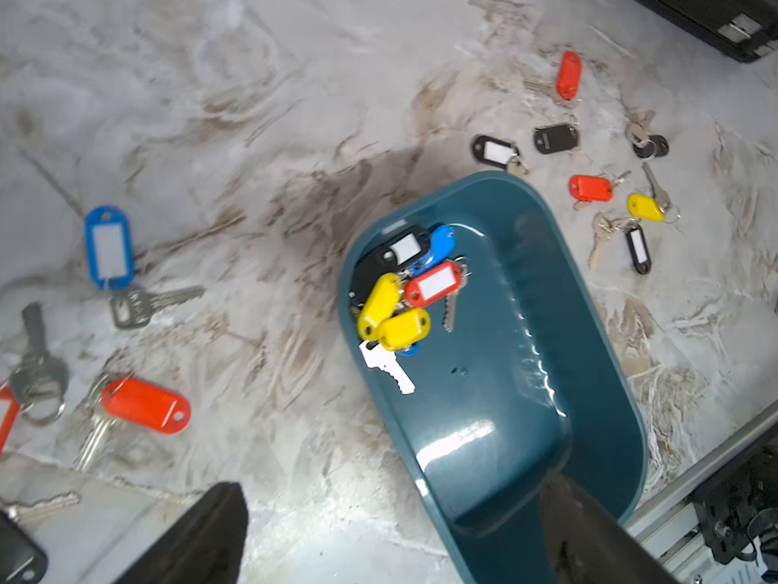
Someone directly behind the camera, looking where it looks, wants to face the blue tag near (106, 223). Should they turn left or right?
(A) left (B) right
(A)
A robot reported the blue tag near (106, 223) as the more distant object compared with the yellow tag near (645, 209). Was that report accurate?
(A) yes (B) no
(B)
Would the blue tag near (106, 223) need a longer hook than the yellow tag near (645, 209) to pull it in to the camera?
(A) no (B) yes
(A)
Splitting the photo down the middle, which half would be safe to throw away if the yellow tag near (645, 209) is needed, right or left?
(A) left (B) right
(A)
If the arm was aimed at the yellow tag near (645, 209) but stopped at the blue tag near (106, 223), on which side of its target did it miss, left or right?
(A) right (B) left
(B)
